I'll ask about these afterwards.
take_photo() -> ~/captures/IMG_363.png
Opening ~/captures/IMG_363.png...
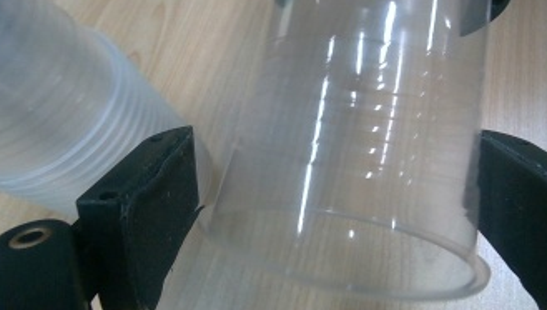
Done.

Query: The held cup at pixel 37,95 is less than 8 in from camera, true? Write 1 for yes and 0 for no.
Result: 1
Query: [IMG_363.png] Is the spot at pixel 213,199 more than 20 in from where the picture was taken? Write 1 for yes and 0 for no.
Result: 0
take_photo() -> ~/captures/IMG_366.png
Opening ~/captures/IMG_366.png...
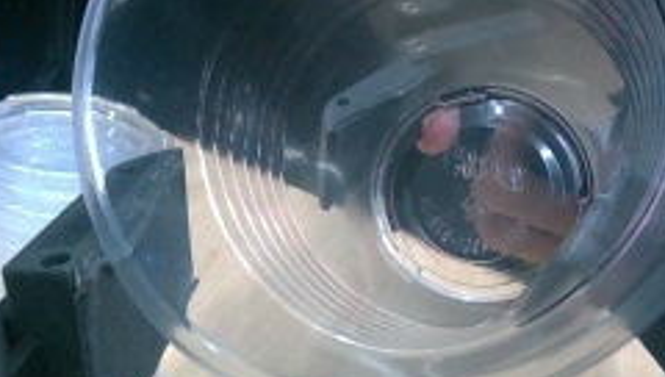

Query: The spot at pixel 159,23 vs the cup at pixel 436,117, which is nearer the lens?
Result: the spot at pixel 159,23
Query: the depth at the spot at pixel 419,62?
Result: 5 in
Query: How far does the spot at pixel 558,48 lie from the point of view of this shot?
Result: 4 in
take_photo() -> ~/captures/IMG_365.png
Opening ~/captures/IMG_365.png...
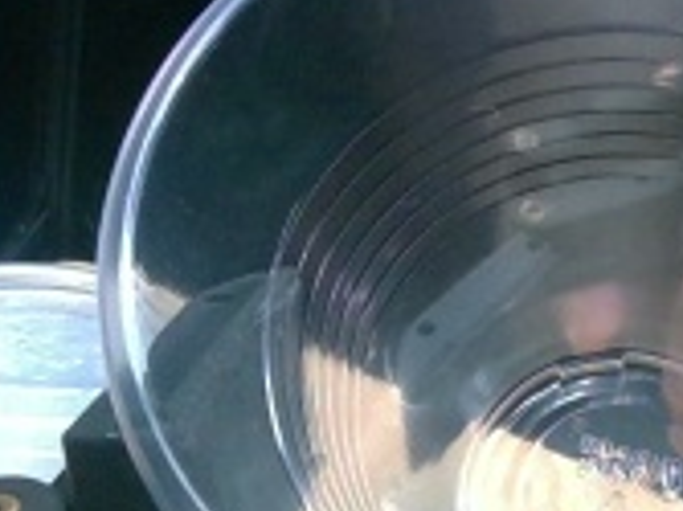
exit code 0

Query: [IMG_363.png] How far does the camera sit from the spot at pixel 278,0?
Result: 4 in
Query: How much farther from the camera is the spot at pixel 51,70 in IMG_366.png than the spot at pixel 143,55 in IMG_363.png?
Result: 45 in
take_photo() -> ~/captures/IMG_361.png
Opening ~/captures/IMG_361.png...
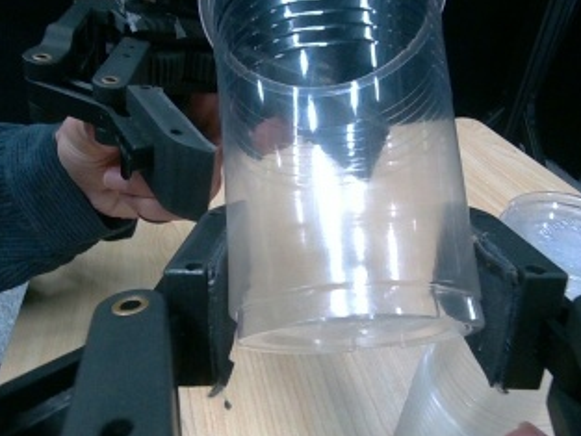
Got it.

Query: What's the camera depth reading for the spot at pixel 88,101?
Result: 5 in
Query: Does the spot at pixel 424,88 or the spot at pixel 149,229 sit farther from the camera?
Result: the spot at pixel 149,229
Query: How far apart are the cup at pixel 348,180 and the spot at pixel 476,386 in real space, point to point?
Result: 5 in
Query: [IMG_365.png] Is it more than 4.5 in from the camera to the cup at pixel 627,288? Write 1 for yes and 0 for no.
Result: 1
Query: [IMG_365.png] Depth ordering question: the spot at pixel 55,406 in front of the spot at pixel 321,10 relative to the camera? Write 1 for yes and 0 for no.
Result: 0
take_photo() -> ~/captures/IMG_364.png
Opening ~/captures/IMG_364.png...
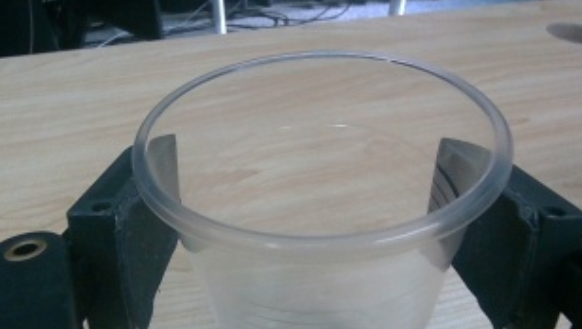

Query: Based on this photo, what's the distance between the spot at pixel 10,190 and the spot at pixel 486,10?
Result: 17 in
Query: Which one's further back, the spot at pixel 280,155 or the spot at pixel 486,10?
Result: the spot at pixel 486,10
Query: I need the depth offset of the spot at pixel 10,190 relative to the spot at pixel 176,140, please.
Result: 4 in
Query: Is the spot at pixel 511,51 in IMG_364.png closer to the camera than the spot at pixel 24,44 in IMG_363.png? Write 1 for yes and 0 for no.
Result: 0
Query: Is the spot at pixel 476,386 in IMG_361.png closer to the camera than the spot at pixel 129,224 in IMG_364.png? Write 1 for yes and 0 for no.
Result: 0
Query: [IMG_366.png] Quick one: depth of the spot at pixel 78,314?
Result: 3 in
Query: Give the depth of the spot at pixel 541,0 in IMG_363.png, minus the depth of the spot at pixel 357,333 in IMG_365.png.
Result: 3 in
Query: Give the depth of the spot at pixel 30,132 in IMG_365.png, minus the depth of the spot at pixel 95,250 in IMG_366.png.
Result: 54 in
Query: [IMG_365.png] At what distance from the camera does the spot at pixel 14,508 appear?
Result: 3 in
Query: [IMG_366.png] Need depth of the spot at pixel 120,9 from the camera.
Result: 4 in
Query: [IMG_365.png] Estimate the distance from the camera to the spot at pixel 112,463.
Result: 3 in
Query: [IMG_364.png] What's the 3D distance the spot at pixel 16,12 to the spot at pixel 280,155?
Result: 50 in
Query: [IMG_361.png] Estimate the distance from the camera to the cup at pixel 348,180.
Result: 3 in
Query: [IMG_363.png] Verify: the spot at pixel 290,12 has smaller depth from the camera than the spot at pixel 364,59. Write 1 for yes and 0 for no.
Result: 0
